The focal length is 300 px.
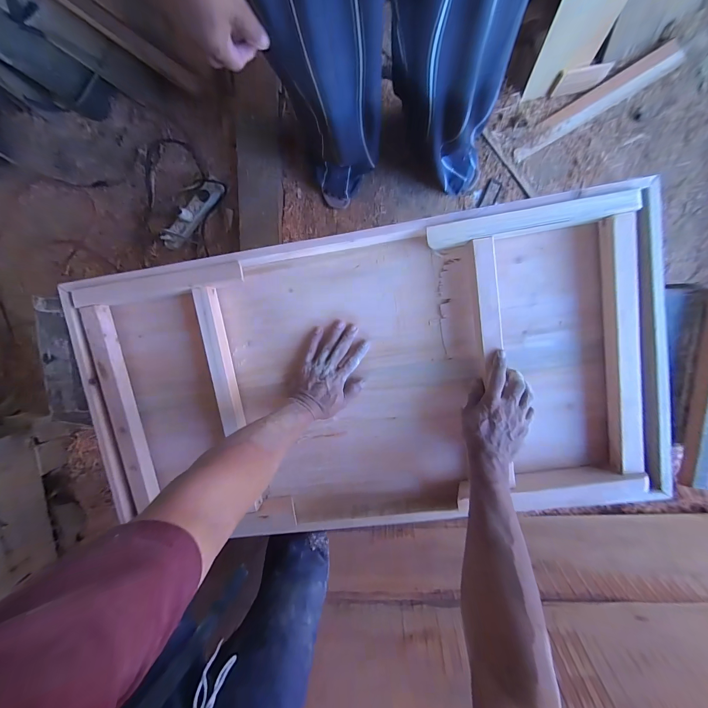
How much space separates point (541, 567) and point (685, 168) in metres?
1.204

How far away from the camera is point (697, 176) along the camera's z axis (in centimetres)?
86.9

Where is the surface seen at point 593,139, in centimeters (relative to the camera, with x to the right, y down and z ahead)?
(70.3, -62.7, 88.5)

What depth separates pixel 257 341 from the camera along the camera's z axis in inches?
21.08

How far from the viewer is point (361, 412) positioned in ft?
1.835

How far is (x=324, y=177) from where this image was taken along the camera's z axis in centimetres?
89.5

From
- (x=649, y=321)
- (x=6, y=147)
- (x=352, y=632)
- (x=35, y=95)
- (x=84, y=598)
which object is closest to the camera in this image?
(x=84, y=598)

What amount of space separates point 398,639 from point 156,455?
666 millimetres

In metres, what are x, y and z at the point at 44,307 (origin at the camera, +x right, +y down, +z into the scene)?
(-0.586, -0.088, 0.571)

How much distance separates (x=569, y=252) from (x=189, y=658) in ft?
2.648

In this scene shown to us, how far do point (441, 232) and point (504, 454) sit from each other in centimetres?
33.8

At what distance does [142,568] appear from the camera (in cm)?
18.2

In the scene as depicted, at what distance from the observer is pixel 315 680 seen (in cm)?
61.7

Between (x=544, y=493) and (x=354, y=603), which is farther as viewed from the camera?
(x=354, y=603)

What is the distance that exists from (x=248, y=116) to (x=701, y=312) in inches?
45.57

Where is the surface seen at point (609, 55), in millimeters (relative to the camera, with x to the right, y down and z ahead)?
(685, -800, 809)

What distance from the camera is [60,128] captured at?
96.0 cm

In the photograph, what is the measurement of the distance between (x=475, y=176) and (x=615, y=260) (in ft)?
1.986

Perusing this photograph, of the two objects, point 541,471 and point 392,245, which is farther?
point 541,471

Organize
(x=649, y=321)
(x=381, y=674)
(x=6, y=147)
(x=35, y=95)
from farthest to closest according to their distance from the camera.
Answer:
(x=6, y=147)
(x=35, y=95)
(x=381, y=674)
(x=649, y=321)

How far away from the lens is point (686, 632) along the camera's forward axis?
2.110 feet

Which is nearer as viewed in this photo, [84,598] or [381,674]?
[84,598]

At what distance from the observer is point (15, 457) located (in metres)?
0.928
